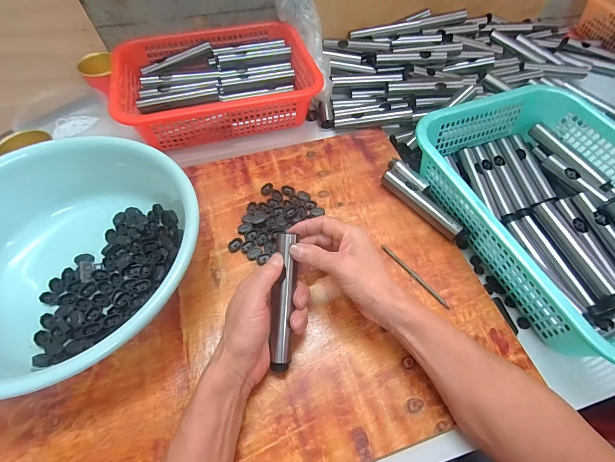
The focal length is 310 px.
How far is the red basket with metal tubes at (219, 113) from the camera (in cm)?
57.2
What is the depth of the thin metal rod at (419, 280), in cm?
42.3
